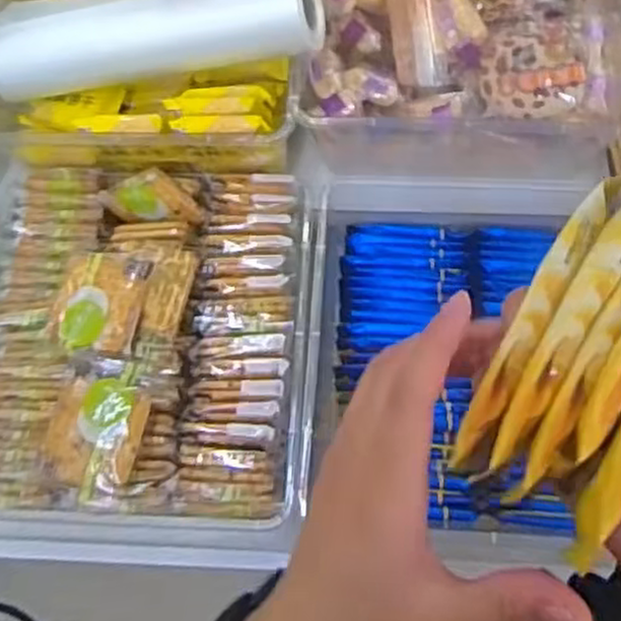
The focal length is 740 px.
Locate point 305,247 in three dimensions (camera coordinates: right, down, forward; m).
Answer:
(-0.003, -0.062, 0.671)

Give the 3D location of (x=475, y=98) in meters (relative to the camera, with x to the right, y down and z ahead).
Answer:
(0.151, -0.193, 0.643)

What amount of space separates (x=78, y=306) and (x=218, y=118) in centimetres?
18.8

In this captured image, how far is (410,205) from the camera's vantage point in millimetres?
733

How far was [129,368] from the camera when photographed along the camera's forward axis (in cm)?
62.2

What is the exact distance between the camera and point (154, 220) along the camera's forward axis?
682 mm

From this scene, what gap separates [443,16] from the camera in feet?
2.044

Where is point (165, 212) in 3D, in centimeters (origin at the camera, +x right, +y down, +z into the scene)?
(-12.9, -9.4, 67.6)

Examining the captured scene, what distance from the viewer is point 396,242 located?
0.738 meters

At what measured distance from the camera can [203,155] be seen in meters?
0.647

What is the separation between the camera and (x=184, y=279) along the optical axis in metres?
0.636

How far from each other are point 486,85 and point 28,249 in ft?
1.414

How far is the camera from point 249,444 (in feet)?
2.053

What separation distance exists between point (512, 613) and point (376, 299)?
49.2 cm

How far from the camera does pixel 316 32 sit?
592 mm

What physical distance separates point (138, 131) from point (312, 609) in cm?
44.3
